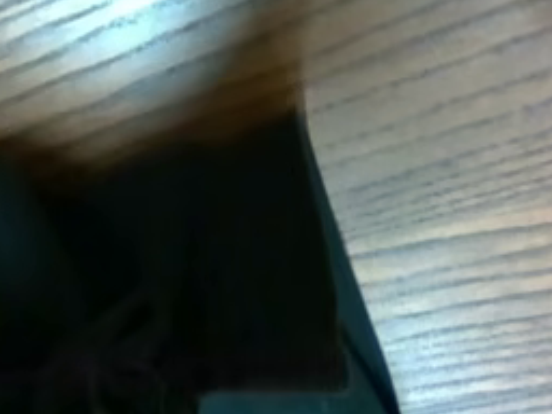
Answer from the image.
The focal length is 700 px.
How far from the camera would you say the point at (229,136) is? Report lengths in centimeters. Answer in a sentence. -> The distance from the camera to the point at (229,136) is 23.3 centimetres.
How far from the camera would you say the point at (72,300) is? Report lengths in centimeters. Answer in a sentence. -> The distance from the camera to the point at (72,300) is 23.9 centimetres.
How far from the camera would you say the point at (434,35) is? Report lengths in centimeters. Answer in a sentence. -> The distance from the camera to the point at (434,35) is 22.1 centimetres.
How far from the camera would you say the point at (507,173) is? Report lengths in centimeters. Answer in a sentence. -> The distance from the camera to the point at (507,173) is 24.1 centimetres.
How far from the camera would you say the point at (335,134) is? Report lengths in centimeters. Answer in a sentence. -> The distance from the camera to the point at (335,134) is 23.4 centimetres.
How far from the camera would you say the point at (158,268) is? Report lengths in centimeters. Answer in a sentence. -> The distance from the camera to the point at (158,268) is 23.6 centimetres.
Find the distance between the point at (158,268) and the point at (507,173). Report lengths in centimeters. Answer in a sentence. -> The direct distance between the point at (158,268) and the point at (507,173) works out to 11.7 centimetres.
